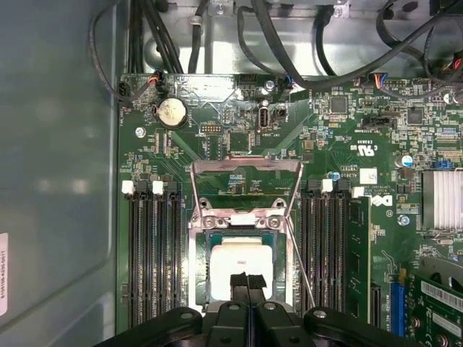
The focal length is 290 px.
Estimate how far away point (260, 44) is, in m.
0.230
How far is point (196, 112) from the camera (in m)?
0.214
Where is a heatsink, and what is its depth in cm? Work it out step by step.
Pixel: (443, 187)
Edges: (442, 170), (442, 228)
Size in pixels = 228 - 170 = 58 px
Physical size ~ 4.2 cm
Distance from the camera = focal length * physical size / size in pixels = 290 * 4.2 / 58 = 21.0 cm
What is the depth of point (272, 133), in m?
0.215
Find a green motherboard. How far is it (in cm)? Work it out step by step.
Pixel: (335, 159)
Edges: (118, 202), (432, 206)
Size in pixels = sqrt((432 - 118)**2 + (206 - 202)**2) = 314 px
Physical size ~ 23.2 cm
Distance from the camera = focal length * physical size / size in pixels = 290 * 23.2 / 314 = 21.4 cm
